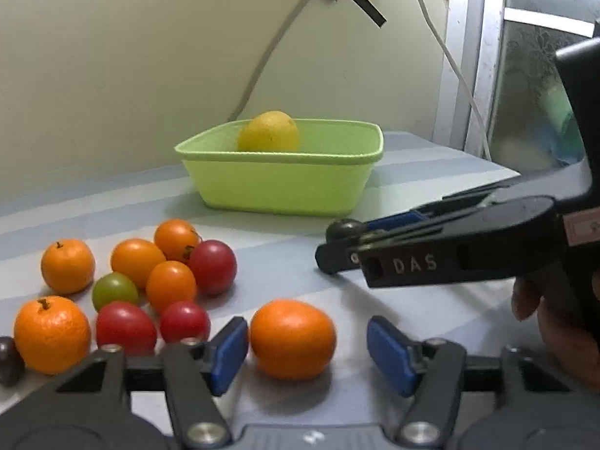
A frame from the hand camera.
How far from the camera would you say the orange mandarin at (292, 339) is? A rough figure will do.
14 cm from the camera.
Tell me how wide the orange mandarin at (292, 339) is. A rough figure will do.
Maybe 4 cm.
